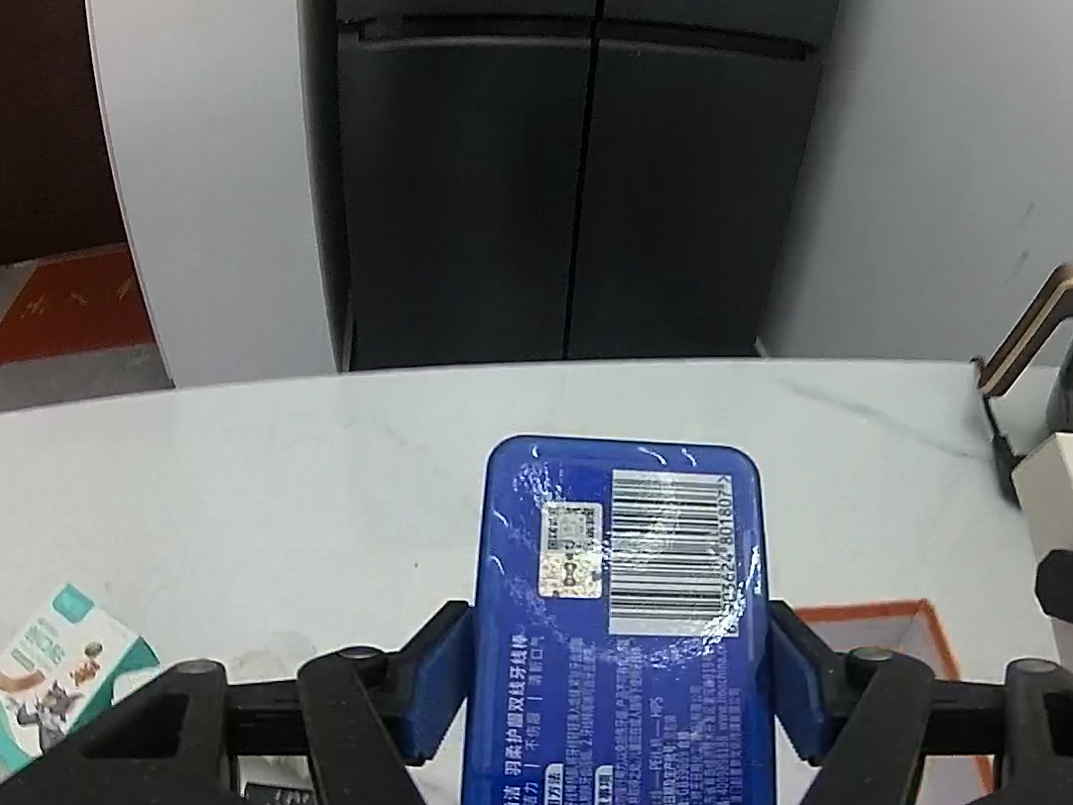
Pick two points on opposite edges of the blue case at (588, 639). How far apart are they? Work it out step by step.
Physical span: about 5.2 cm
Endpoints: (475, 635), (766, 647)
Span in pixels = sqrt((766 - 475)^2 + (647 - 635)^2) = 291 px
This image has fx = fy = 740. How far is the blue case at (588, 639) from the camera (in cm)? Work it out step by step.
Distance from the camera = focal length * physical span / span in pixels = 740 * 5.2 / 291 = 13.2 cm
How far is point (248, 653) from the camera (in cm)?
32.9
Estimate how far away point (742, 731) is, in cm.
12.3
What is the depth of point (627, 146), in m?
1.17
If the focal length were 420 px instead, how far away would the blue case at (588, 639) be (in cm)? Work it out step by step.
Distance from the camera = focal length * physical span / span in pixels = 420 * 5.2 / 291 = 7.5 cm
